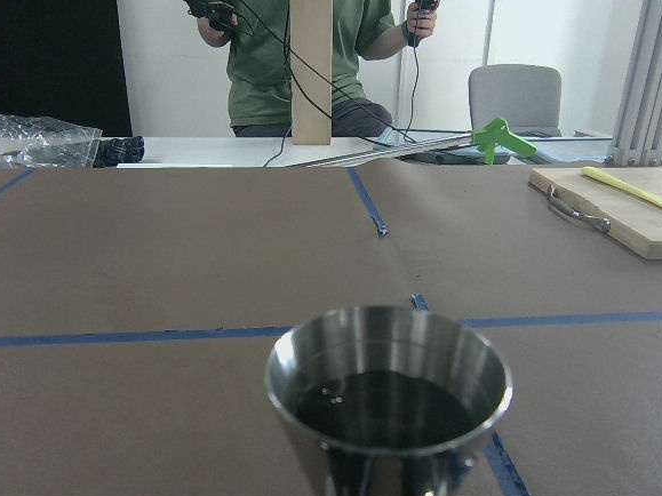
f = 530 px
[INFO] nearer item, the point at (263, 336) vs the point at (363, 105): The point at (263, 336)
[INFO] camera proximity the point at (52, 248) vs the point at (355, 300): The point at (355, 300)
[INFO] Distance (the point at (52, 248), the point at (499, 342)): 366 millimeters
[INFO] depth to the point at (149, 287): 389 millimeters
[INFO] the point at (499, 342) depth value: 328 millimeters
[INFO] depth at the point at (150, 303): 367 millimeters
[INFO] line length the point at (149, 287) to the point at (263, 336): 111 millimeters
